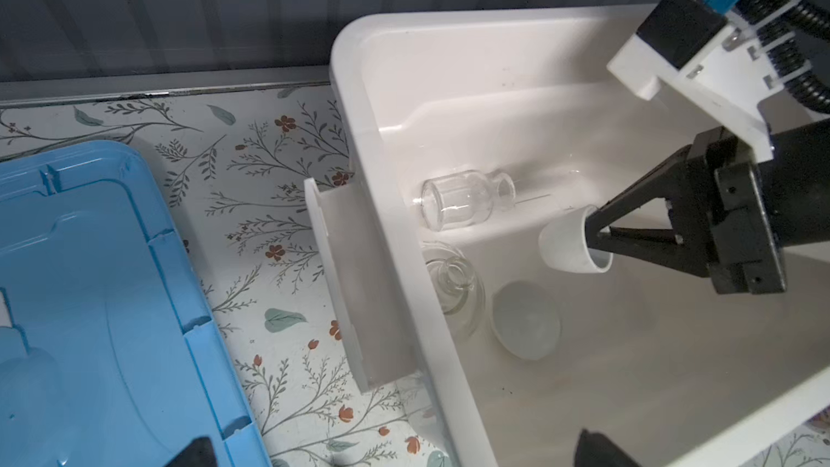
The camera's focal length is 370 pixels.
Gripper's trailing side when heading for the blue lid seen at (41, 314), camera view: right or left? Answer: right
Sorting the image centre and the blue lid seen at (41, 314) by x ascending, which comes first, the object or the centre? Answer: the object
